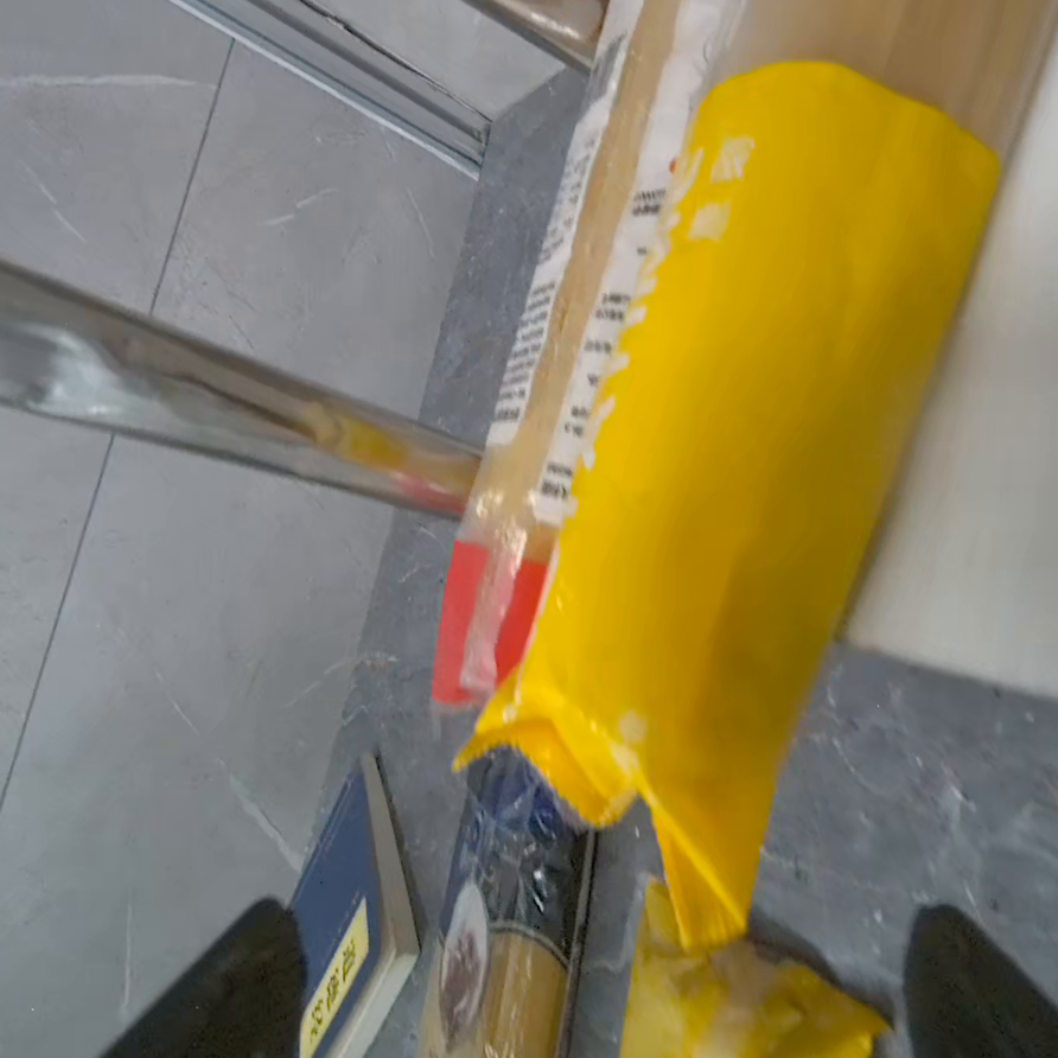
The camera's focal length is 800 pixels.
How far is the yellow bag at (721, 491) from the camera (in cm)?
15.0
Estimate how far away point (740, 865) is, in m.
0.14
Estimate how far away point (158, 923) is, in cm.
57.9
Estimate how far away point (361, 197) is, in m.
0.64
